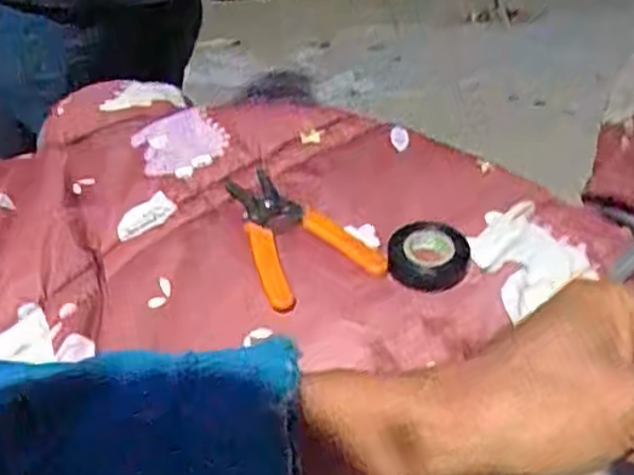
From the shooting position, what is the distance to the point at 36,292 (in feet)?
2.121

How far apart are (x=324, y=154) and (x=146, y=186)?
166 millimetres

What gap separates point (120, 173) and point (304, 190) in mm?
188

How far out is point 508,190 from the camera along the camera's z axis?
2.291 feet

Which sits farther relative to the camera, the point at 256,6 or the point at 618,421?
the point at 256,6

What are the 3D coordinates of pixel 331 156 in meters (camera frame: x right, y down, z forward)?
(0.013, -0.075, 0.728)

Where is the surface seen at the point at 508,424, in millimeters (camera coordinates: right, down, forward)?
(69, 67, 284)

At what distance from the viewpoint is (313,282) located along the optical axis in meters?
0.597

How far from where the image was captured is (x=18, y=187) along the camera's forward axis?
28.92 inches

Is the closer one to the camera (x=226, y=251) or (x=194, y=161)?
(x=226, y=251)

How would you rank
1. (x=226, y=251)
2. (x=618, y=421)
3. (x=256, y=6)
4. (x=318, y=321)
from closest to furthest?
(x=618, y=421) → (x=318, y=321) → (x=226, y=251) → (x=256, y=6)

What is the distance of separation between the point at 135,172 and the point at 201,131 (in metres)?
0.076

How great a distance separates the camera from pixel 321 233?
64.6cm

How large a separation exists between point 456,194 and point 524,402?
412mm

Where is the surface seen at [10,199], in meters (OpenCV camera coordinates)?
(-0.286, -0.036, 0.722)

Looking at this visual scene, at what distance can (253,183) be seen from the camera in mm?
693

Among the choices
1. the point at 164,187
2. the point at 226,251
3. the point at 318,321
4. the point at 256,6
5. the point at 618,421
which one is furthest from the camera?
the point at 256,6

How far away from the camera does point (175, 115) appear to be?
0.786m

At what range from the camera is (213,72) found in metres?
2.880

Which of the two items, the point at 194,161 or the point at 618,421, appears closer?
the point at 618,421

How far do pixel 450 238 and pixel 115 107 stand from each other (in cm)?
41.2

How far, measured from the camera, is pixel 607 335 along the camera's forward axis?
30.9 cm

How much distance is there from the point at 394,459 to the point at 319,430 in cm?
3.0
